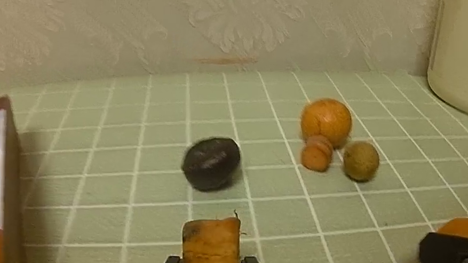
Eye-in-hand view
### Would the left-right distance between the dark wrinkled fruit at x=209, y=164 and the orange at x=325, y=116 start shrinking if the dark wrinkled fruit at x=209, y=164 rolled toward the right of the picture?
yes

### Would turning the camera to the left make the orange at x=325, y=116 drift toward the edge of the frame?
yes

